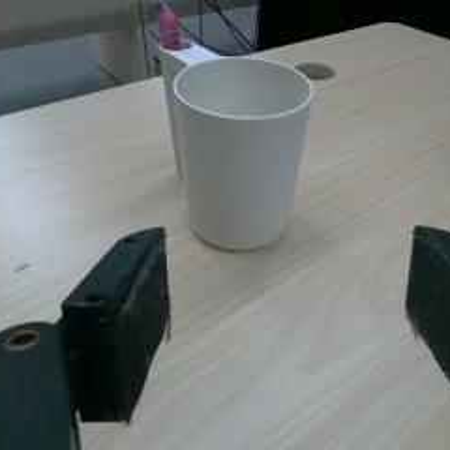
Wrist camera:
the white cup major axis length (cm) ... 11.4
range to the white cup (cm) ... 25.9
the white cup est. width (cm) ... 7.0
